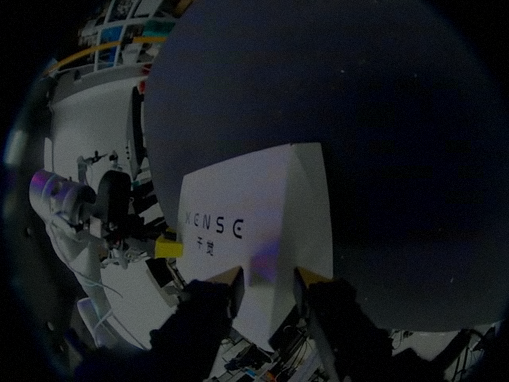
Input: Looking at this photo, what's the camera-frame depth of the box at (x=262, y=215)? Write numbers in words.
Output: twelve centimetres
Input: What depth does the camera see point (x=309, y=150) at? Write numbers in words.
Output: twelve centimetres
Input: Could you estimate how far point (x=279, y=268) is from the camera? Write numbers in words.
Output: eleven centimetres
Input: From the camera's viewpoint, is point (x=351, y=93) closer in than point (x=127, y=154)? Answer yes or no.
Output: yes
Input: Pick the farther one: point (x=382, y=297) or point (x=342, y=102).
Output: point (x=382, y=297)
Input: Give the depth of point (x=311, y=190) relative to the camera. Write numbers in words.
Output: twelve centimetres
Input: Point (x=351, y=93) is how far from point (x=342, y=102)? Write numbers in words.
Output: one centimetre
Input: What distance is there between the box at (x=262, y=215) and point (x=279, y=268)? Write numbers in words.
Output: four centimetres
